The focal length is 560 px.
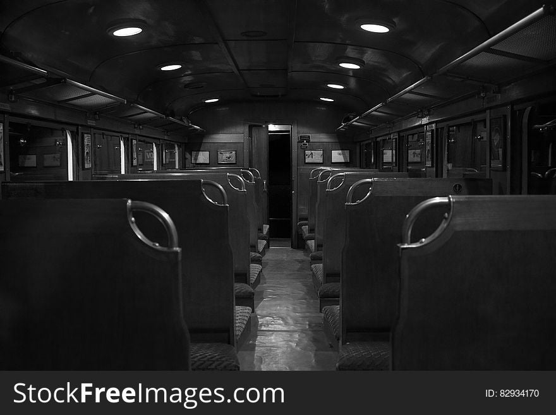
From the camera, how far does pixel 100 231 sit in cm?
190

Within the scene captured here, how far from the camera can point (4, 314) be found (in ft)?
6.52

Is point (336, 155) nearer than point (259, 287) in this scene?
No

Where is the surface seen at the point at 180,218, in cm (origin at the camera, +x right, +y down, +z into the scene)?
(-56, 6, 322)

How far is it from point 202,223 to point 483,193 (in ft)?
6.12

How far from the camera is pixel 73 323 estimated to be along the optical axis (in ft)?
6.39

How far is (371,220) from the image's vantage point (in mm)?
3230

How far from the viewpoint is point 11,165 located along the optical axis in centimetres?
522

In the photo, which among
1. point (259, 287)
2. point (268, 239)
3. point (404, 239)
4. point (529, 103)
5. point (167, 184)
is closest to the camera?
point (404, 239)

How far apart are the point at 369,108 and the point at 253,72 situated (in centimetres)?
295

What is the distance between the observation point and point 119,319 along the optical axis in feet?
6.30

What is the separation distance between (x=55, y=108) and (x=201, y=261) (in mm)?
3768

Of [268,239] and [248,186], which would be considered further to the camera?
[268,239]

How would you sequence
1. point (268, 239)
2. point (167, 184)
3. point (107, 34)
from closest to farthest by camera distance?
point (167, 184) < point (107, 34) < point (268, 239)

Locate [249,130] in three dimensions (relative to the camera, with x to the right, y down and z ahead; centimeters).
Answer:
(-64, -170, 1247)

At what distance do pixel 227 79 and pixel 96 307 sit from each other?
793cm

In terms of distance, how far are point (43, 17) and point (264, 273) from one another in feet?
15.2

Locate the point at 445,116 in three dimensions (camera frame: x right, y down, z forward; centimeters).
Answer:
(192, -104, 647)

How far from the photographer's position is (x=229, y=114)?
1258 centimetres

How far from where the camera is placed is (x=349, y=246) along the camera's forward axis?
3242 millimetres

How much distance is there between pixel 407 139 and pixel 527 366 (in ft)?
22.3

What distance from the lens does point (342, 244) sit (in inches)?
197

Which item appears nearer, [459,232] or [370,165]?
[459,232]
